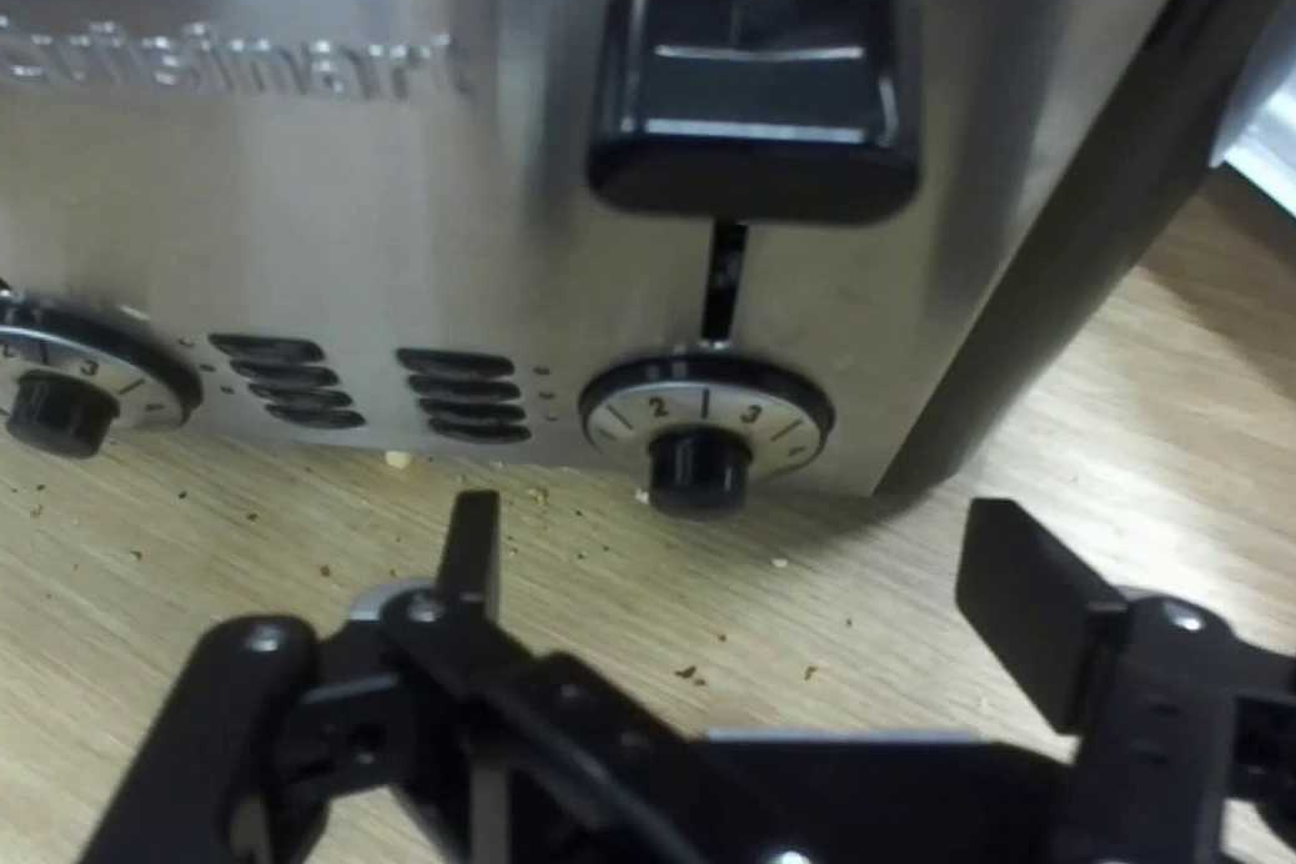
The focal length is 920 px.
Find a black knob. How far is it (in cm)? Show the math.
Position in the image: (699, 456)
Opposite edges: (651, 474), (747, 474)
Apparent size = 747 - 651 = 96 px
True size ≈ 1.9 cm
Depth = focal length × true size / apparent size = 920 × 1.9 / 96 = 18.2 cm
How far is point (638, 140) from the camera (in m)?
0.090
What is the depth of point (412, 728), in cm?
11.5
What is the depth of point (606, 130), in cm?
9.2
